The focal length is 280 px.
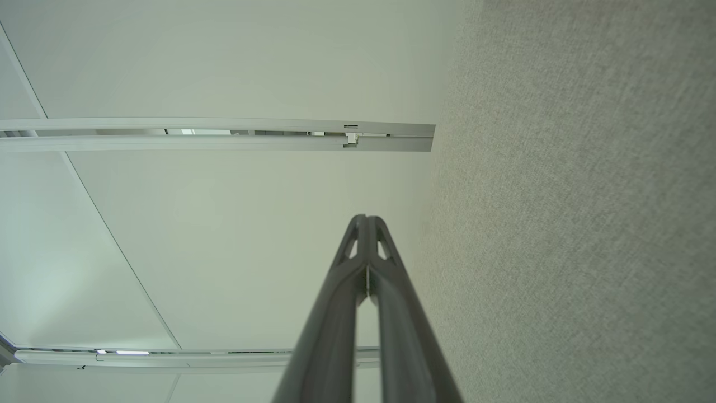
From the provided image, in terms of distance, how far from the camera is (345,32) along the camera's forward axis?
1.602 ft

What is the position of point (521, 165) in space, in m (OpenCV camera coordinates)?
(0.118, -0.024, 0.194)

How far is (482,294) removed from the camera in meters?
0.251

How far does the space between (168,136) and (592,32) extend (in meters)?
0.644

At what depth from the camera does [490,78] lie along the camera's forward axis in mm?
238

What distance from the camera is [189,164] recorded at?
576 millimetres

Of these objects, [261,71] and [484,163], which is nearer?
[484,163]

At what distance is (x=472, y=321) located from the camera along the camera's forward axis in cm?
27.3

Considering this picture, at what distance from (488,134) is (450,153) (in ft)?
0.304

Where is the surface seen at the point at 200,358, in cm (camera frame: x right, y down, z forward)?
(-53.1, 54.2, 91.9)

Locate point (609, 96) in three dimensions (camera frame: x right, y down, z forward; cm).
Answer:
(12.4, -5.0, 12.9)

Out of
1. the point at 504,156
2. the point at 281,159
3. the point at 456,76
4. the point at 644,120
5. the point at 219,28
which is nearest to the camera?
the point at 644,120

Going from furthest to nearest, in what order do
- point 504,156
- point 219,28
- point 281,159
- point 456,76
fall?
point 281,159 → point 219,28 → point 456,76 → point 504,156

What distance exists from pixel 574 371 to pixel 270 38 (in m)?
0.567

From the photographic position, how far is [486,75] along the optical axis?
0.246 metres

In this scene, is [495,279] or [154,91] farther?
[154,91]

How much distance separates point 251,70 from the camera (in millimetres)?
492

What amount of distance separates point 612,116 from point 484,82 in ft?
0.449

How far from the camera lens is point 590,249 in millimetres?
141

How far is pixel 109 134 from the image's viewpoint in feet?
1.758

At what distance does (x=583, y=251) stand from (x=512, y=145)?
92mm

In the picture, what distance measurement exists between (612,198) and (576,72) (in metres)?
0.072
